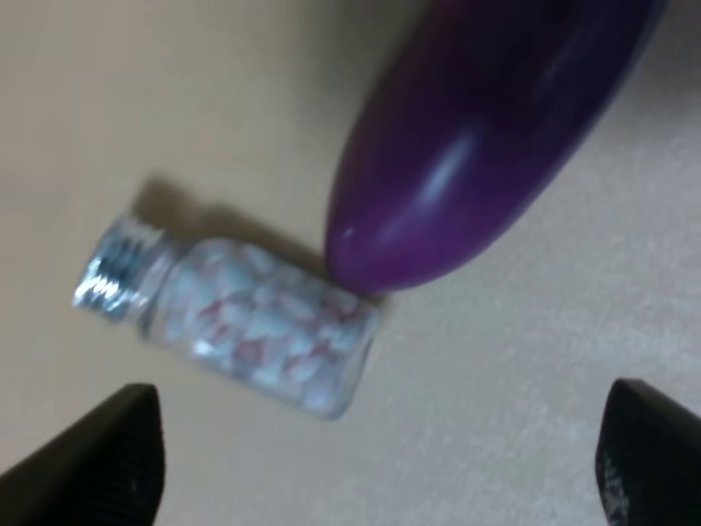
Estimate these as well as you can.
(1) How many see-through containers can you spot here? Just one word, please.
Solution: One
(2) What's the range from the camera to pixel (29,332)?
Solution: About 9.1 inches
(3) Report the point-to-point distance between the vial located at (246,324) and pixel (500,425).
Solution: About 4.0 inches
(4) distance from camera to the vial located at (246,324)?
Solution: About 7.5 inches
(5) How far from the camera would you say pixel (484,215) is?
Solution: About 6.7 inches
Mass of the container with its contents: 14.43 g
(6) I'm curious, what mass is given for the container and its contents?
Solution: 14.43 g
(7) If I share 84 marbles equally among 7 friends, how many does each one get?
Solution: Each friend gets 12 marbles.
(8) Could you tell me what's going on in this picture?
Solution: A clear bottle with a silvery cap and pale and reddish bits inside lies on a light surface beside a shiny purple rounded object, with two dark gripper fingers at the bottom corners.
